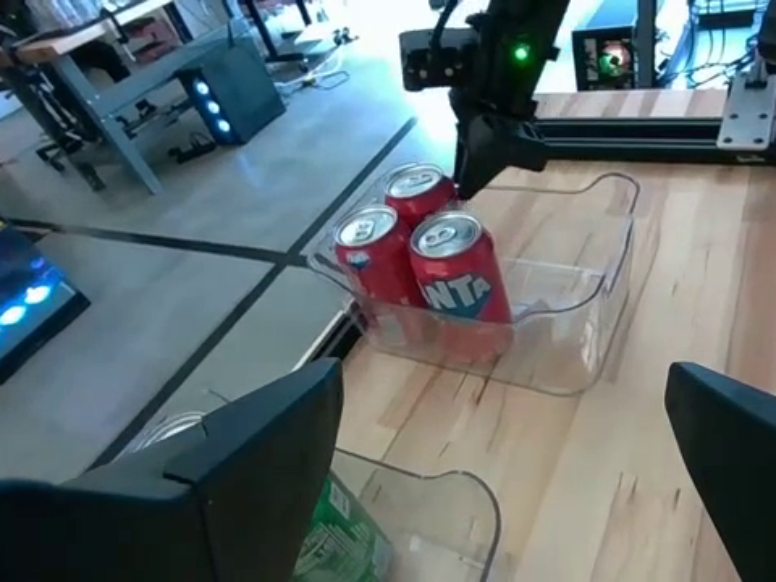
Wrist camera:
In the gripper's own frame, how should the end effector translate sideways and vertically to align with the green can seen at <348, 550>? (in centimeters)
Left: 7.3 cm; down: 17.8 cm.
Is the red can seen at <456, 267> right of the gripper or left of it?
Left.
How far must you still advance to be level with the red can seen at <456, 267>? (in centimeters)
26.7 cm.
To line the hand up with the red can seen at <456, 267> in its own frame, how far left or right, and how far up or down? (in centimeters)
Left: 1.3 cm; down: 5.5 cm.
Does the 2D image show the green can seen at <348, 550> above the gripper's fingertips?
No.
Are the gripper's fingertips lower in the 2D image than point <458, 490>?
No.
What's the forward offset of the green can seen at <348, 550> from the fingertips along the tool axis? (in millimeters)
128 mm.
